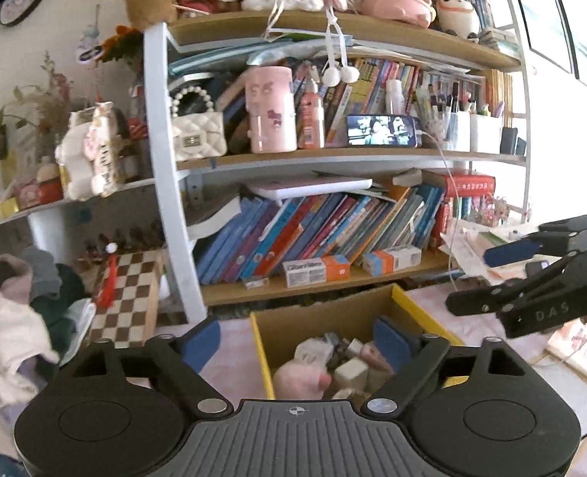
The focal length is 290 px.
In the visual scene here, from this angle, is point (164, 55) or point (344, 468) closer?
point (344, 468)

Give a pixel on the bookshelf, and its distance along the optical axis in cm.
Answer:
(336, 224), 65.8 cm

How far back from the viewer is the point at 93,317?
44.3 cm

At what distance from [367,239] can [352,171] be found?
215 millimetres

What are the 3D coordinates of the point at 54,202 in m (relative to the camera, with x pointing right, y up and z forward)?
(-0.554, 0.091, 0.496)

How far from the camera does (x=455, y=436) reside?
42 mm

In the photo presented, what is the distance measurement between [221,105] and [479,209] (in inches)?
28.45

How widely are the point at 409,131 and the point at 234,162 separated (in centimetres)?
36.8

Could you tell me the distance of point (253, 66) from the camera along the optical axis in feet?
1.585

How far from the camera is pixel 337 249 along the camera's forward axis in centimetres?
68.2

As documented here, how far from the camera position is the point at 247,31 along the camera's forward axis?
0.481 metres

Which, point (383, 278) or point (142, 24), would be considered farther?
point (383, 278)

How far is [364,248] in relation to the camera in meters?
0.679

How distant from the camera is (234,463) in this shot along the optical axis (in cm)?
4.1

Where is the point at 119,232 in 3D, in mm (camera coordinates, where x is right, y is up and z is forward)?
(-499, 22, 724)

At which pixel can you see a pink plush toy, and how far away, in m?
(301, 379), 0.324 m

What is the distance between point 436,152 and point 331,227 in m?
0.298

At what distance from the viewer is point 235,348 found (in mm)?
492

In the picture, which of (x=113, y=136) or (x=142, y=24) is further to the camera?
(x=113, y=136)

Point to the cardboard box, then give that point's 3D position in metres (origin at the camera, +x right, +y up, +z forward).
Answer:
[328, 313], at (0.053, -0.114, 0.427)
